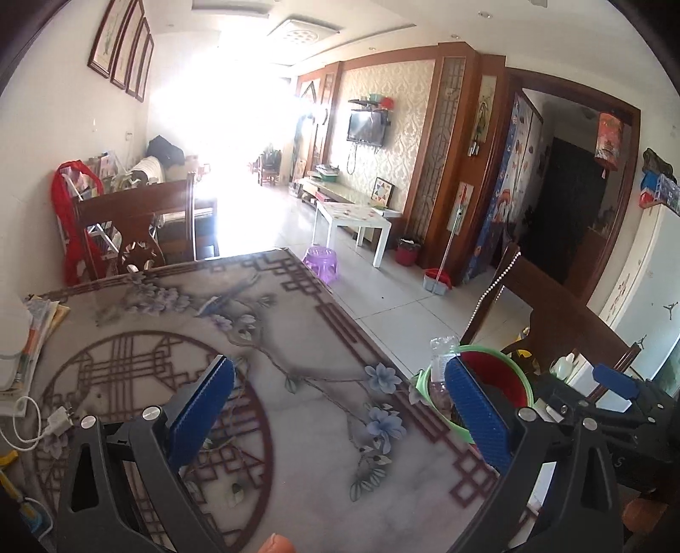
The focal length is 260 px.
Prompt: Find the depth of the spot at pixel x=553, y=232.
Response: 2.71 m.

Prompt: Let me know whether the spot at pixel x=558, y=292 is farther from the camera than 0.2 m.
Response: Yes.

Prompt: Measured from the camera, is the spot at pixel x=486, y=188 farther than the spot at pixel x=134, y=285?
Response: Yes.

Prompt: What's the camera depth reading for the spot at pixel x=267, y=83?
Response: 3.76 m.

